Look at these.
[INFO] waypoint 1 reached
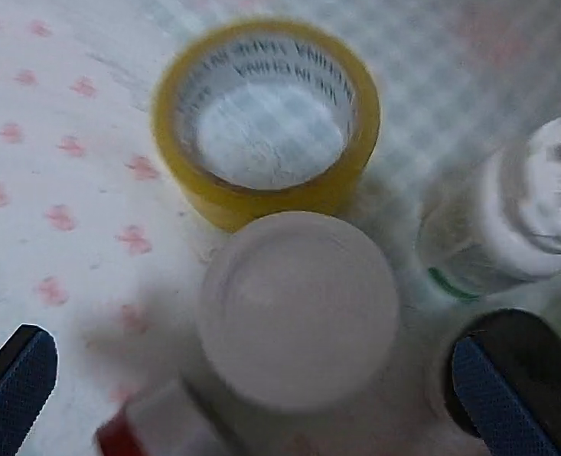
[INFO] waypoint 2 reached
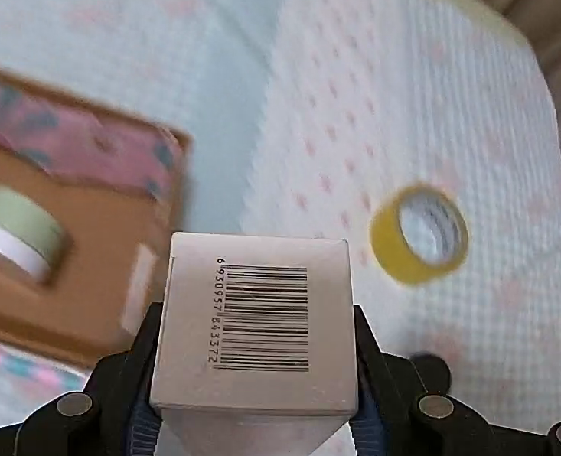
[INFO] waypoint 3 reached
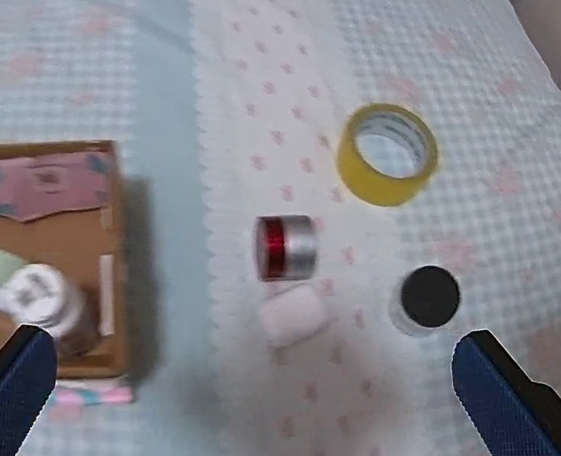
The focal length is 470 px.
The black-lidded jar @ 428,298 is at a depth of 32.0 cm.
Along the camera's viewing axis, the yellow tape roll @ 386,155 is 41.0 cm out.
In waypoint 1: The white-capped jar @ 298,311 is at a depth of 14.1 cm.
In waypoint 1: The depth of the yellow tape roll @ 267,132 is 23.5 cm.
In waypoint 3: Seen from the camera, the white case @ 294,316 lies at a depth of 33.6 cm.
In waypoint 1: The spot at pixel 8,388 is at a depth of 8.3 cm.
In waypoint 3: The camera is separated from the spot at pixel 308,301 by 34.2 cm.
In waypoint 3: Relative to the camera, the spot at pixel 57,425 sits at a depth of 27.4 cm.
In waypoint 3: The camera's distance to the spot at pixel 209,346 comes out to 31.9 cm.
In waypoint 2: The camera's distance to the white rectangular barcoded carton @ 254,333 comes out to 9.7 cm.
